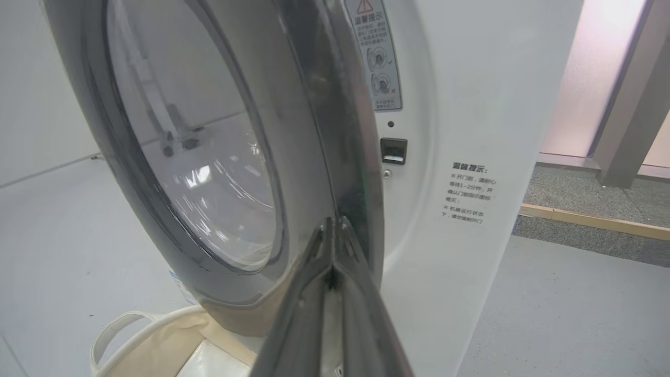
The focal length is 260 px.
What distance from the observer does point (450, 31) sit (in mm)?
149

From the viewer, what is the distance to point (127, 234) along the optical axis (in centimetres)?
103.8

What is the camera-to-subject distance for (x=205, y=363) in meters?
0.451

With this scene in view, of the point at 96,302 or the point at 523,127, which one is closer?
the point at 523,127

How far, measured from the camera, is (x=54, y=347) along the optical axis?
1.985 feet

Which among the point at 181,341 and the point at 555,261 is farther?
the point at 555,261

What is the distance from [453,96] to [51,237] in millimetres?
1582

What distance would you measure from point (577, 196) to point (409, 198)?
0.908 metres

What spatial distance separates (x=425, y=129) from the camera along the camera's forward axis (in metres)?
0.184

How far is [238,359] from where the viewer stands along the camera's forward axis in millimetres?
459

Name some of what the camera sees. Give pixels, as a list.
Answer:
- door (314,105)
- post (628,105)

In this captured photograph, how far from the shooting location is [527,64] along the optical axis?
0.461ft

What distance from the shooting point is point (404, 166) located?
0.218 m

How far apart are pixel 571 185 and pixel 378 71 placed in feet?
3.304

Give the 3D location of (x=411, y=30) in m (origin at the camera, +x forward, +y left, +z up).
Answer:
(0.158, -0.049, 0.099)

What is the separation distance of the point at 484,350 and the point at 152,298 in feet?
2.861

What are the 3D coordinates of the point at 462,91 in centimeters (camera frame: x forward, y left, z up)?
(16.1, -8.2, 6.2)

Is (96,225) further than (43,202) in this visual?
No
